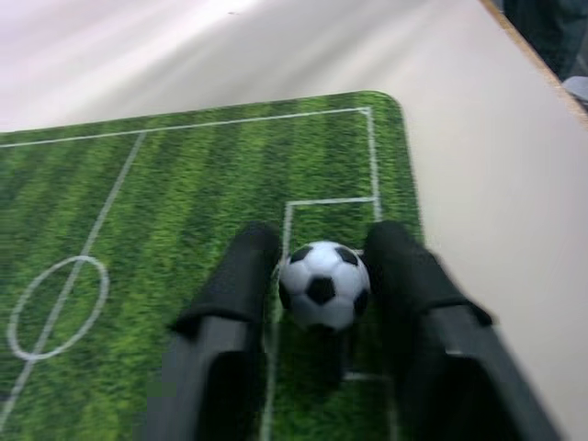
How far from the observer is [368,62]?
0.174 meters

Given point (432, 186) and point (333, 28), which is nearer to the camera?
point (432, 186)

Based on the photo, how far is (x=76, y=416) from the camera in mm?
95

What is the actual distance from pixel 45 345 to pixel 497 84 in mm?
190

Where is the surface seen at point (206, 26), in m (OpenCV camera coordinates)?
(-0.057, -0.129, 0.237)

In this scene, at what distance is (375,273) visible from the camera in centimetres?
8.6

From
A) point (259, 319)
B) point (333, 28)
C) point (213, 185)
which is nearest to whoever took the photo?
point (259, 319)

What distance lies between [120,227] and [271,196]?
5.8cm

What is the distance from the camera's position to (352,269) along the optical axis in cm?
8.1

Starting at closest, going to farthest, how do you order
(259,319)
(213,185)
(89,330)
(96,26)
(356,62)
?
1. (259,319)
2. (89,330)
3. (213,185)
4. (356,62)
5. (96,26)

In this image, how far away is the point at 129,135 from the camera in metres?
0.174

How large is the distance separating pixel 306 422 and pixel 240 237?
1.82 inches

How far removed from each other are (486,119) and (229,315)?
0.124 m

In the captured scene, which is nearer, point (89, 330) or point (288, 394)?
point (288, 394)

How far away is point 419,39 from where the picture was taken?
7.02 inches

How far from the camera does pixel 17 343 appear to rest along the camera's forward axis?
11.4 cm

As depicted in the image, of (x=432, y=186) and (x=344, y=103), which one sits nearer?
(x=432, y=186)

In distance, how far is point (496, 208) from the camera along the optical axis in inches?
4.37

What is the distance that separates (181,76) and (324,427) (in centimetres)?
18.8

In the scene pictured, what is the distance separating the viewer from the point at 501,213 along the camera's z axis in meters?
0.110

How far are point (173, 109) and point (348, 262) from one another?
0.457 feet

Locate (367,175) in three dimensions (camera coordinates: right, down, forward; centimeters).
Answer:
(2.6, -1.6, 12.7)

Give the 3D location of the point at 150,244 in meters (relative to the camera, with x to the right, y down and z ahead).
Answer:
(-0.050, 0.008, 0.128)
